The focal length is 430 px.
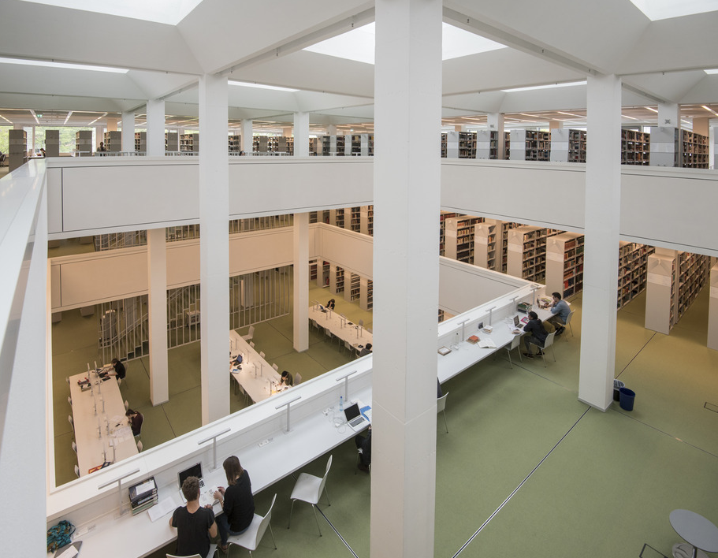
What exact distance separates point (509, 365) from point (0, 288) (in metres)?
7.82

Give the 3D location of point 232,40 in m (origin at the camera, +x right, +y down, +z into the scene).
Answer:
(-1.43, -2.70, 4.93)

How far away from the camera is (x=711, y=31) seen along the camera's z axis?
4628 mm

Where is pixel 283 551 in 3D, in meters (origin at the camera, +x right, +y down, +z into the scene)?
(-0.73, 2.63, 4.18)

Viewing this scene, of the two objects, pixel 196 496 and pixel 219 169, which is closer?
pixel 196 496

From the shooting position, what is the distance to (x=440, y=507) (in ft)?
15.3

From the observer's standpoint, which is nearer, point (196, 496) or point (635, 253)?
point (196, 496)

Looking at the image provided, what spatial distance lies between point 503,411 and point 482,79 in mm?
5457

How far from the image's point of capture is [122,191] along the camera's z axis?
6.73 meters

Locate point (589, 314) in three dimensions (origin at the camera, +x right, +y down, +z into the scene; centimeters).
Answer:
(336, 51, 629)

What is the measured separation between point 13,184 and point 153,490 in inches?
112

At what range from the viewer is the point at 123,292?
1001 centimetres

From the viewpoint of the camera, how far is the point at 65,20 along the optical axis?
4814 mm

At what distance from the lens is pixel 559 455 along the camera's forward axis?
5.45 metres

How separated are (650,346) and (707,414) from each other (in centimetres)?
242

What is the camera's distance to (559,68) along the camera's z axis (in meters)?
6.54

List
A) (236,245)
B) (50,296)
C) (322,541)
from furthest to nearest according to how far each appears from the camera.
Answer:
(236,245) → (50,296) → (322,541)

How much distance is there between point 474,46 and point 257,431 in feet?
20.9

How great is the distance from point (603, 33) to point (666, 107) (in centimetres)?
608

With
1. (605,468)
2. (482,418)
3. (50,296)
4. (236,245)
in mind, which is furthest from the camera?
(236,245)

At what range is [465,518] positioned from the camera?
4.53 m

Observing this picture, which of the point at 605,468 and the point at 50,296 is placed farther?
the point at 50,296

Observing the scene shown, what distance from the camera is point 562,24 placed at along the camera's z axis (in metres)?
4.23
